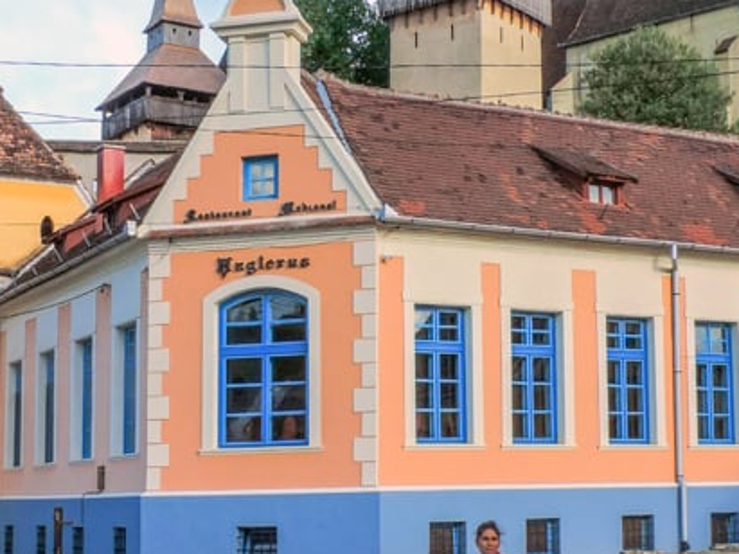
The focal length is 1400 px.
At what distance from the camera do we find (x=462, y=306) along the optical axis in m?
22.6

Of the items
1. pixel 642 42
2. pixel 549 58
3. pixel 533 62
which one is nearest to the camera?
pixel 642 42

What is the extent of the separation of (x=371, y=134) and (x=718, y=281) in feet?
22.5

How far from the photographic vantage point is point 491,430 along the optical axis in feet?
73.5

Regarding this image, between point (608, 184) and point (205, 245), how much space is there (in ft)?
24.2

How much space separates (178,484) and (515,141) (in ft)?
28.9

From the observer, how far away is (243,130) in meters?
22.9

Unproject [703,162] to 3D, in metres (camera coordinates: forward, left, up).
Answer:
(27.83, -6.72, 2.29)

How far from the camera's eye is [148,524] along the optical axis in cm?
2170

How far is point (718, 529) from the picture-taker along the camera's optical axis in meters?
24.4

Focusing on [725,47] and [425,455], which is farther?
[725,47]

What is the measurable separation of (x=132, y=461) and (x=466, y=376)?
565 cm

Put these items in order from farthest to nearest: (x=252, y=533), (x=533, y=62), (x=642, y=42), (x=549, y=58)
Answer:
(x=549, y=58), (x=533, y=62), (x=642, y=42), (x=252, y=533)

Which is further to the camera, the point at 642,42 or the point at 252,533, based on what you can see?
the point at 642,42

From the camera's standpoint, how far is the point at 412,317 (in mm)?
22104

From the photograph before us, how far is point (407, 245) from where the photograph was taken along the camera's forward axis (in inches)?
869

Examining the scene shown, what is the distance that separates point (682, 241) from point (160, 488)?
991cm

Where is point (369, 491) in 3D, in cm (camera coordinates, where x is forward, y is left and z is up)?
(2104, 0, -323)

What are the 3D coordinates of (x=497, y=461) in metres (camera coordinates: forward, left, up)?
(22.33, -2.05, -2.95)

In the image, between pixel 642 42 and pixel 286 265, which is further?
pixel 642 42

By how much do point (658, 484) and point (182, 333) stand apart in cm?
847

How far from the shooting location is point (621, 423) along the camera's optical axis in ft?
78.3

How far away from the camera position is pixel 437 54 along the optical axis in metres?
56.6
